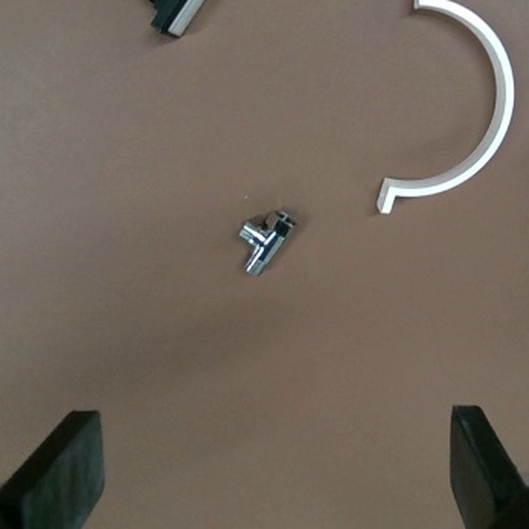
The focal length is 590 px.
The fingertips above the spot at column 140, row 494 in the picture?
yes
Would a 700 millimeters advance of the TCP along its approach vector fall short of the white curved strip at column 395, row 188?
no
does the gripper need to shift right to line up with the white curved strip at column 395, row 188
yes
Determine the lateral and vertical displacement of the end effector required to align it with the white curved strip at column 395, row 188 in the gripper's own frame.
74 millimeters right / 42 millimeters up
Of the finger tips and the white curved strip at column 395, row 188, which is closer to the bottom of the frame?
the finger tips
